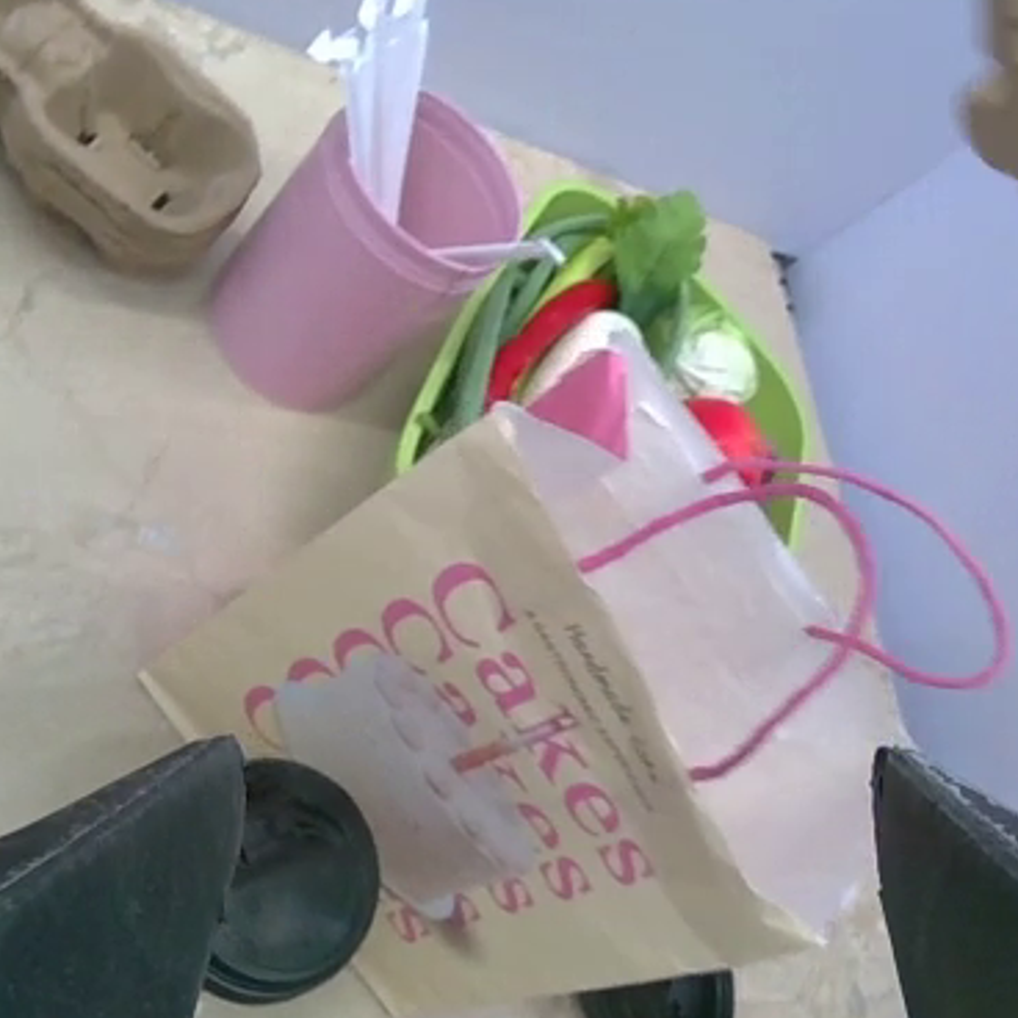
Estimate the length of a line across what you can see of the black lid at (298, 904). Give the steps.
Real size ~ 8.2 cm
Endpoints: (281, 998), (322, 775)
Size in the image = sqrt((322 - 281)**2 + (998 - 775)**2) = 227 px
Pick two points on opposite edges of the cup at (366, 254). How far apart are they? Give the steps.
Real size ~ 18.3 cm
Endpoints: (264, 393), (467, 120)
Size in the image = sqrt((467 - 264)**2 + (393 - 120)**2) = 340 px
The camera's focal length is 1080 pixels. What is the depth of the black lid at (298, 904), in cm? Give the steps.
Depth = focal length * real size / size in the image = 1080 * 8.2 / 227 = 39.0 cm
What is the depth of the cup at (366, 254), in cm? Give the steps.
Depth = focal length * real size / size in the image = 1080 * 18.3 / 340 = 58.1 cm
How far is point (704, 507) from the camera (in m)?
0.376
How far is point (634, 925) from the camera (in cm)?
40.3
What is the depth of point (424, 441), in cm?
57.3
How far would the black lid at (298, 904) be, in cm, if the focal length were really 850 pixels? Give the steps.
Depth = focal length * real size / size in the image = 850 * 8.2 / 227 = 30.7 cm
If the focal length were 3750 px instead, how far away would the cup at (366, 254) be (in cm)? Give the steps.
Depth = focal length * real size / size in the image = 3750 * 18.3 / 340 = 201.8 cm
